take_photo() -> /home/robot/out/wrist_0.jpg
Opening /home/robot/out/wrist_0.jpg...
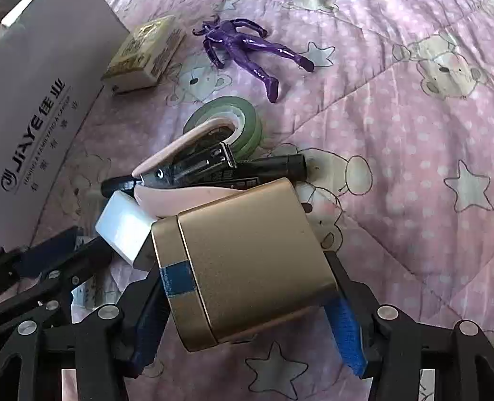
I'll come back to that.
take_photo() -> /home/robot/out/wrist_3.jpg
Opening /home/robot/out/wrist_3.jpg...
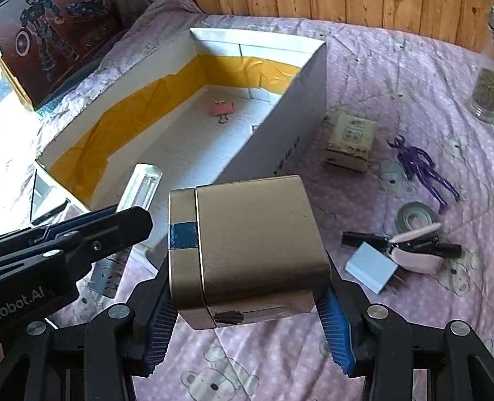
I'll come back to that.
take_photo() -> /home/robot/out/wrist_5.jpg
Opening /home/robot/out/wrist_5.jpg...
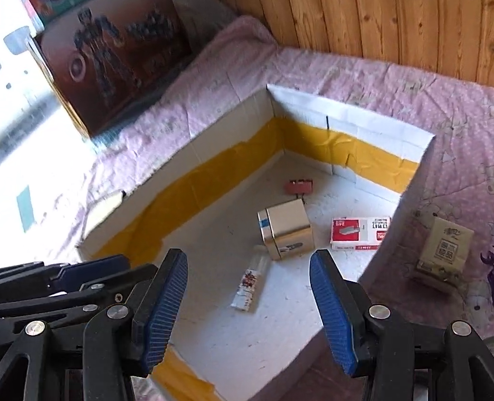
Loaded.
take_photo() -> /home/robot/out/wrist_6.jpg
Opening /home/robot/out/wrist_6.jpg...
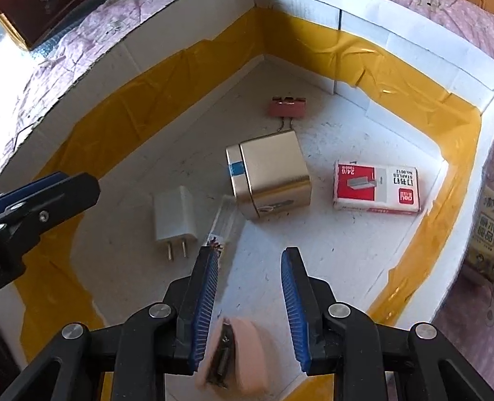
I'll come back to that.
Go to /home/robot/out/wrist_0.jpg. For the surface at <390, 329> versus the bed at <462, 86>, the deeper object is the bed at <462, 86>.
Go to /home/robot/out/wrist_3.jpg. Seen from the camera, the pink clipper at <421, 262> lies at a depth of 9.2 inches.
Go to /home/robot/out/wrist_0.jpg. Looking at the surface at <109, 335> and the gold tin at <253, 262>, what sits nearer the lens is the surface at <109, 335>.
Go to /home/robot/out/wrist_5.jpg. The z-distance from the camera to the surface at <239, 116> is 13.6 inches.
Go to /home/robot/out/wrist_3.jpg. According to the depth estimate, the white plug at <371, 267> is 9.7 inches from the camera.
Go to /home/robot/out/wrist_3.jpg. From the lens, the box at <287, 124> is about 10.7 inches away.
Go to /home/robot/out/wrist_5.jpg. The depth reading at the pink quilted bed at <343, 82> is 20.7 inches.
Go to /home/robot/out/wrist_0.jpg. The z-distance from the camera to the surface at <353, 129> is 5.7 inches.
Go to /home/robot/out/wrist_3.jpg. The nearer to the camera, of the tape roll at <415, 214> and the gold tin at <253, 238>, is the gold tin.
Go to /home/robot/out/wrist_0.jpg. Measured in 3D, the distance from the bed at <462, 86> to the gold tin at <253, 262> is 6.2 inches.
